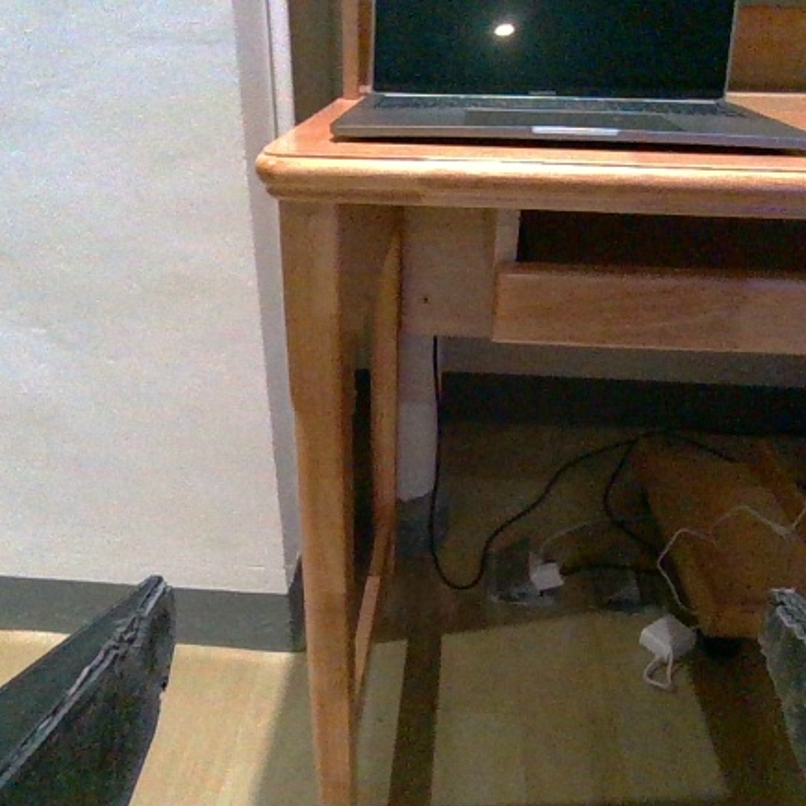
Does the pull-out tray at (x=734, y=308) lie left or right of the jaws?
Right.
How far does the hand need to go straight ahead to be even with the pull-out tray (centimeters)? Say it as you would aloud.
Thirty-four centimetres.
